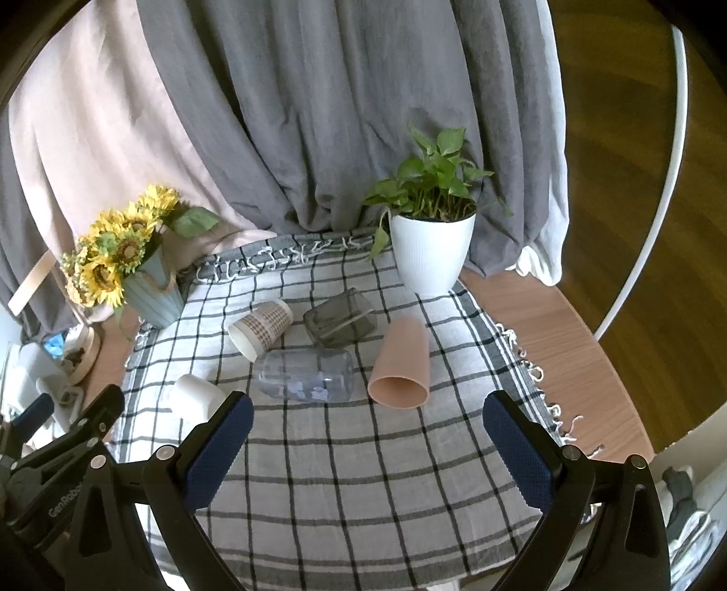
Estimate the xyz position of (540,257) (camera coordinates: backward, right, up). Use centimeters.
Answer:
(-48.9, 35.4, 11.1)

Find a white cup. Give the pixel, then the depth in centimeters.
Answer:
(198, 394), 31.3 centimeters

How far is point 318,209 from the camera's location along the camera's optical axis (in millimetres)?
559

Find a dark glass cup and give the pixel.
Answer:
[341,322]

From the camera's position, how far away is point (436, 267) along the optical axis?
1.426 feet

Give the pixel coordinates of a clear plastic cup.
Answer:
(305, 374)

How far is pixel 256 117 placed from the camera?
14.35 inches

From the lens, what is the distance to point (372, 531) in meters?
0.241

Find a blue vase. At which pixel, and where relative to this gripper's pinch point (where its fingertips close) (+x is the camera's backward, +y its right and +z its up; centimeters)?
(152, 298), offset (-30.1, -42.0, 6.4)

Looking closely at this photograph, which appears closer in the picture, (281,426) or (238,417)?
(238,417)

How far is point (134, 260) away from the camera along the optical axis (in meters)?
0.319

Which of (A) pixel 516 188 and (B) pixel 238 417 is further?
(A) pixel 516 188

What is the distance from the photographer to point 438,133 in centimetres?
38.7

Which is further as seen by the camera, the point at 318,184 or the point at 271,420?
the point at 318,184

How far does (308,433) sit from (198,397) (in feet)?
0.512

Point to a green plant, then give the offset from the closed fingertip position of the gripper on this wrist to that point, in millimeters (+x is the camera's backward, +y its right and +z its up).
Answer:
(438, 180), offset (-196, 90, 206)

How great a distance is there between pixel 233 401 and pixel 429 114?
472mm

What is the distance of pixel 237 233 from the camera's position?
0.583 m

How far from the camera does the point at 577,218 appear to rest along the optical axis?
379 mm

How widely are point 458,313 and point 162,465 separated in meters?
0.449

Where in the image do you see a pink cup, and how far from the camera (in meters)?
(402,364), 0.318 meters

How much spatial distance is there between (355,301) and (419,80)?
37.9 cm

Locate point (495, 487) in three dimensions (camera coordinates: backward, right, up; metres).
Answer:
(-0.258, 0.150, -0.205)
